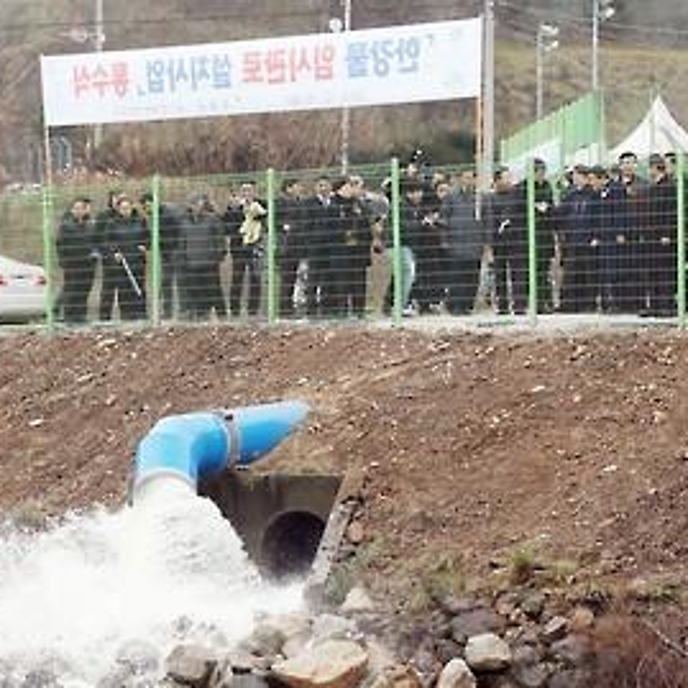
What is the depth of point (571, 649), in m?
16.500
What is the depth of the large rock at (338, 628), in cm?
1740.6
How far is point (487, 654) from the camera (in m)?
16.844
